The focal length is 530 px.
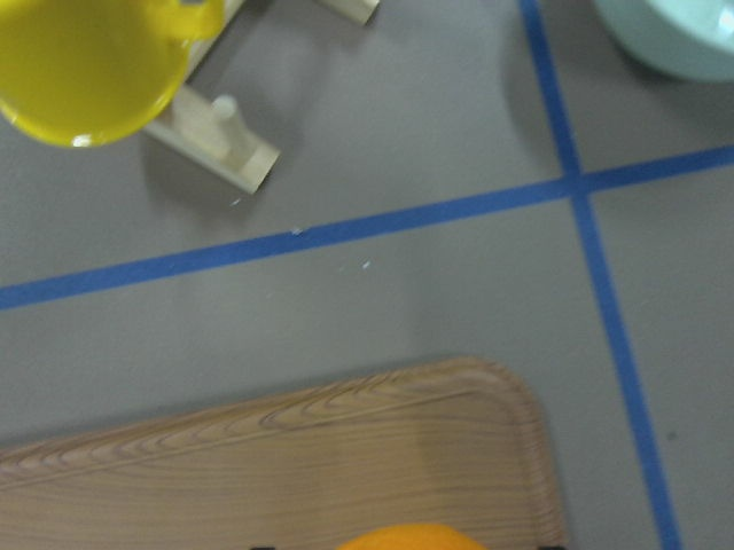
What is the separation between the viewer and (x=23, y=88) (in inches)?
6.34

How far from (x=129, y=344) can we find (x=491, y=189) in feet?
0.581

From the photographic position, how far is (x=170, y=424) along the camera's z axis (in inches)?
8.44

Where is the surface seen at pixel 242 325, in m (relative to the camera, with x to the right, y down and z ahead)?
(-0.055, 0.021, 0.234)

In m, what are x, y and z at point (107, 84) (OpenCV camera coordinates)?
(-0.084, -0.063, 0.172)

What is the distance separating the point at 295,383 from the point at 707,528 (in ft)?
0.622

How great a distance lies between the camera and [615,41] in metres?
0.265

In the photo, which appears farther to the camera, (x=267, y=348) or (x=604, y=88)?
(x=604, y=88)

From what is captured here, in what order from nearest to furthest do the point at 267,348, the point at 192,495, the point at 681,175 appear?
the point at 192,495, the point at 267,348, the point at 681,175

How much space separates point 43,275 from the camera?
232 millimetres

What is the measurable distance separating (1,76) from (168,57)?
0.053 m

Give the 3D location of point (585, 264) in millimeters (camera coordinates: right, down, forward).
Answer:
(101, -6, 246)

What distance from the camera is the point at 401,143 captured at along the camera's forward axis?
0.251 m

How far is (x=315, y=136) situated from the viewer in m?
0.250

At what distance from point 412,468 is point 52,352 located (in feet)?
0.524

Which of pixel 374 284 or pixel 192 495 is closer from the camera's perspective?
pixel 192 495

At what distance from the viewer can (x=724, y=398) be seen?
0.239 metres

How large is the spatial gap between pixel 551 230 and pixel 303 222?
0.378ft

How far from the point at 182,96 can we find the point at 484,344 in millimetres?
166

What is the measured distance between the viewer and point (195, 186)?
24.3cm

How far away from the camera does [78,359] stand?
22.8 centimetres

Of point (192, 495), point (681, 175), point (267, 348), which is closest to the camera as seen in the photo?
point (192, 495)
